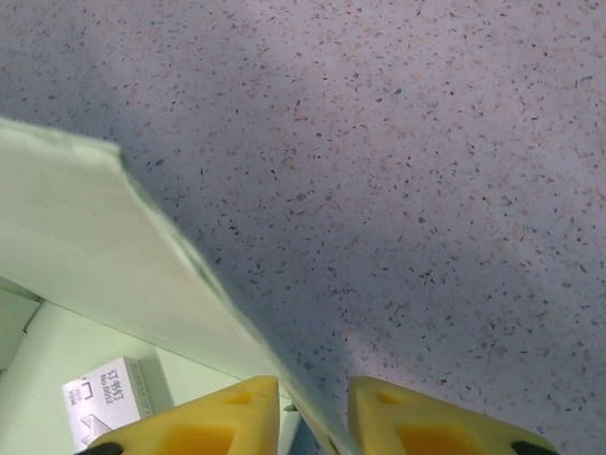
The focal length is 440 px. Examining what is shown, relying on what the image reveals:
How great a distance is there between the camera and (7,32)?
0.305 metres

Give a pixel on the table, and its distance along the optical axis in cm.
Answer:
(450, 188), 22.3 cm

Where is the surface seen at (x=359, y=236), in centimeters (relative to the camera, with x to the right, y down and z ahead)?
(2.8, 0.5, 21.8)

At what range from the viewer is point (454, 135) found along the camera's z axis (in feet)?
0.767

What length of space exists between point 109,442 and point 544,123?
246mm

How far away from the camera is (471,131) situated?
234mm

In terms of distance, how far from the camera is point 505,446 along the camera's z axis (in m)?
0.061

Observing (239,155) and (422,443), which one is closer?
(422,443)

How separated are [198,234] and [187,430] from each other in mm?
165

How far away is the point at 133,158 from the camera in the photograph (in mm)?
252

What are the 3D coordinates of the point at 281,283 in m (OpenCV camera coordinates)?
(-0.011, 0.028, 0.214)

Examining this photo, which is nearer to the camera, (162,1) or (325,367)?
(325,367)

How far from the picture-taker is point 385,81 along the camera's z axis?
9.93 inches

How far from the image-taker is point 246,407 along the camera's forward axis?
0.246 ft

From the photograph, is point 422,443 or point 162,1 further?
point 162,1

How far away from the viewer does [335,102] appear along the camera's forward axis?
0.251 metres

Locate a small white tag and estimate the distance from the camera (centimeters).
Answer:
(111, 396), 18.6 centimeters

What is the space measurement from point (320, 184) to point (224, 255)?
62 millimetres

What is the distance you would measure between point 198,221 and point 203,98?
0.081 metres
